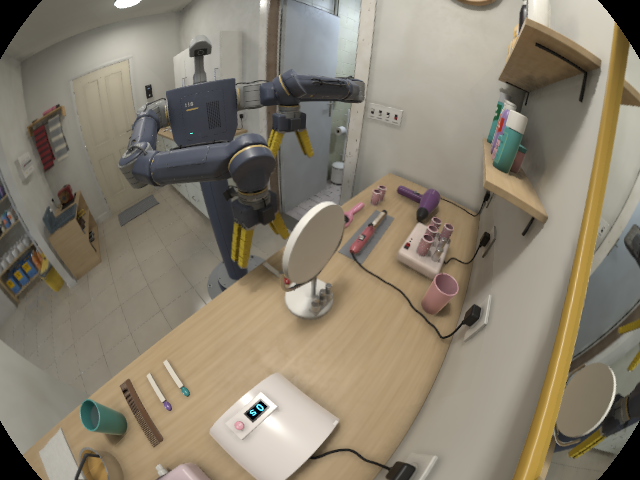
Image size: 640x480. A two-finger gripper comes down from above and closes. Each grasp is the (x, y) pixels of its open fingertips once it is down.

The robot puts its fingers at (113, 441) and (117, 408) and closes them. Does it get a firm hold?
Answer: No

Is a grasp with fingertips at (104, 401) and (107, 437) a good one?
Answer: Yes

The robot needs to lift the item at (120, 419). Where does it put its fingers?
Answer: [[106, 401], [108, 437]]

